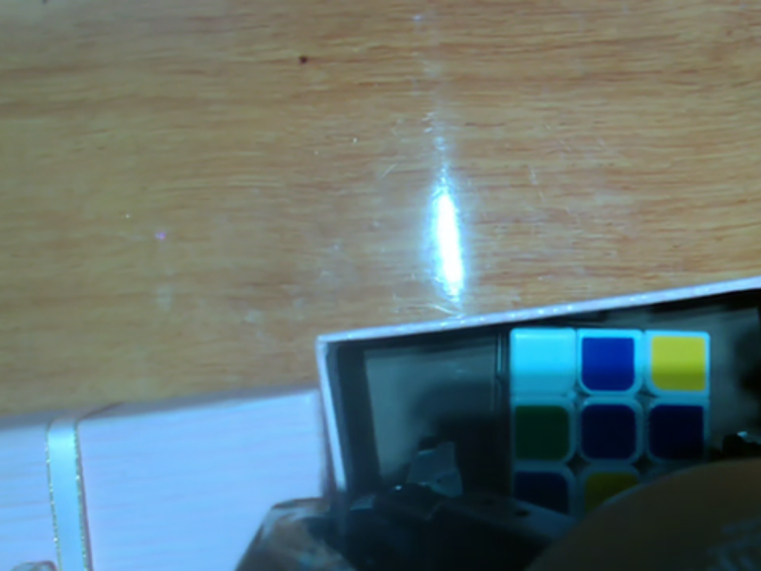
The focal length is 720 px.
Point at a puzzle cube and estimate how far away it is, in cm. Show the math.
Pixel: (612, 354)
Endpoints: (611, 330), (611, 394)
Apparent size = 394 − 330 = 64 px
Actual size ≈ 1.7 cm
Depth = focal length × actual size / apparent size = 720 × 1.7 / 64 = 19.1 cm
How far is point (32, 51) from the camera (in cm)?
25.6
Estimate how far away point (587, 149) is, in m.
0.259
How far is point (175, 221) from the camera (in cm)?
25.5
